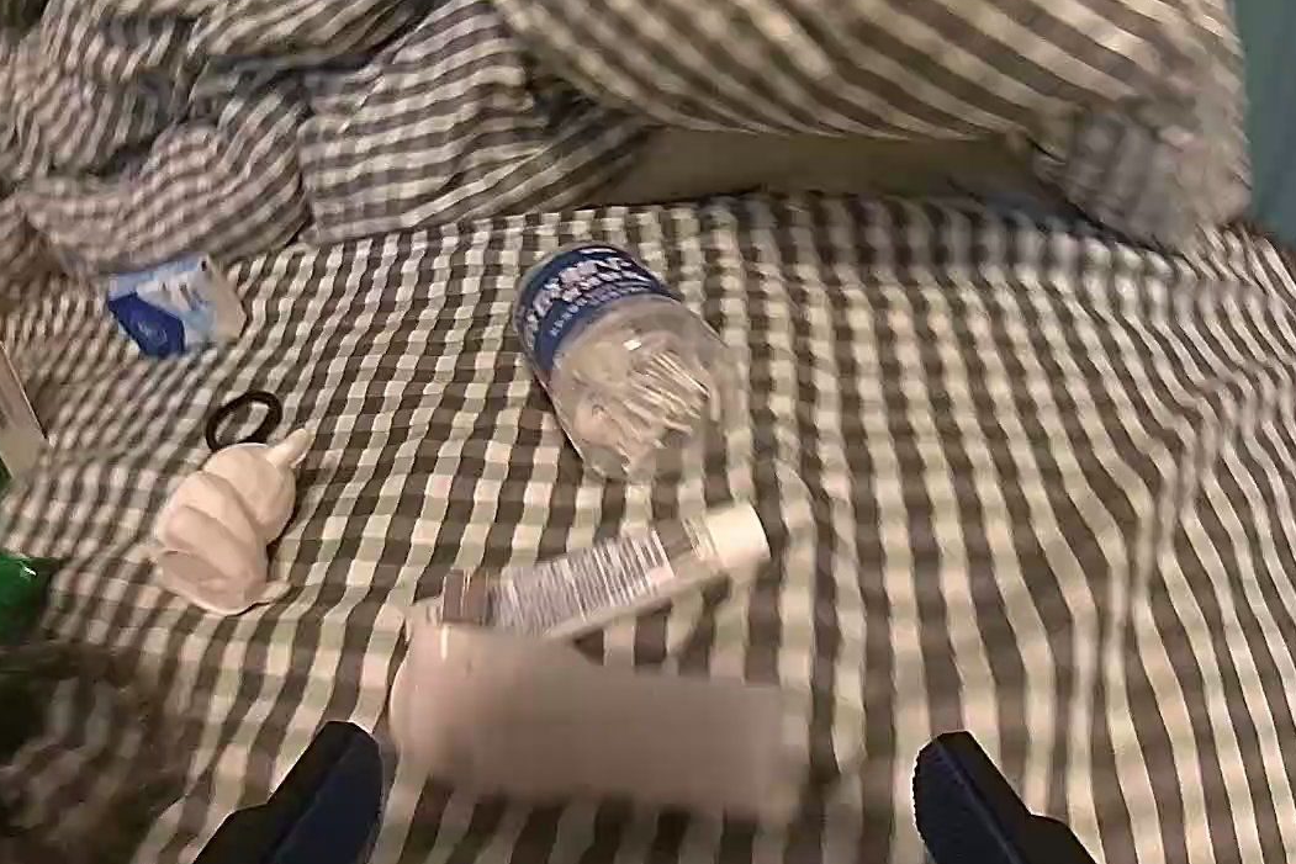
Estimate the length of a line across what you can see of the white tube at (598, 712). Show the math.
True span ≈ 3.2 cm
Edges: (585, 795), (606, 666)
Span in the image = √((606 − 585)² + (795 − 666)²) = 131 px
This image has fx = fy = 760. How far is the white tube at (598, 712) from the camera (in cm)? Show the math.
Distance = focal length × true span ÷ span in the image = 760 × 3.2 ÷ 131 = 18.6 cm
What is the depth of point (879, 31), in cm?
19.9
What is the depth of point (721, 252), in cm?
35.4
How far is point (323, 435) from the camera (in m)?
0.305
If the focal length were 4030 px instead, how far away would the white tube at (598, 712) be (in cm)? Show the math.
Distance = focal length × true span ÷ span in the image = 4030 × 3.2 ÷ 131 = 98.4 cm
